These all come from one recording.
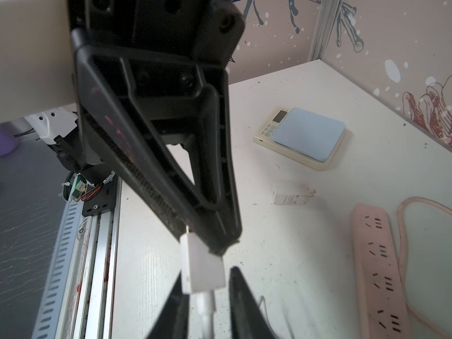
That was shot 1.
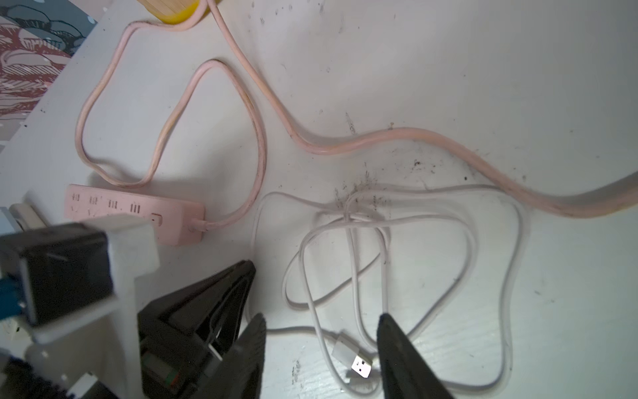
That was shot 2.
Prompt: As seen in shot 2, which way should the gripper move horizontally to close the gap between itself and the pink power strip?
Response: Left.

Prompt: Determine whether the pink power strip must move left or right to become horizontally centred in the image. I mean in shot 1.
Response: Left.

